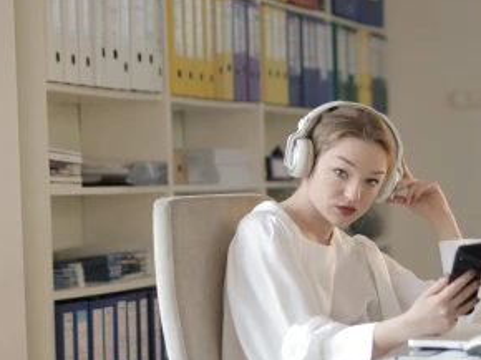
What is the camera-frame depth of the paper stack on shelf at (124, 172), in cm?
376.2
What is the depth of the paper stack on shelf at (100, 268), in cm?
366.0
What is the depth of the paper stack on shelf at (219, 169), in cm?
421.9
